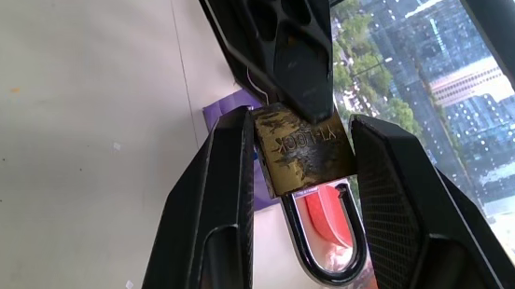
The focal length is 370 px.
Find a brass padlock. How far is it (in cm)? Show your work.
Pixel: (305, 148)
Edge pixels: (260, 155), (345, 129)
Apparent span = √((345 - 260)² + (155 - 129)²) = 89 px
Physical span ≈ 2.4 cm
Distance = focal length · physical span / apparent span = 370 · 2.4 / 89 = 10.0 cm
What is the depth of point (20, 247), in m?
0.160
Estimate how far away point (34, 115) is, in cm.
19.5
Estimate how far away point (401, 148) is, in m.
0.074
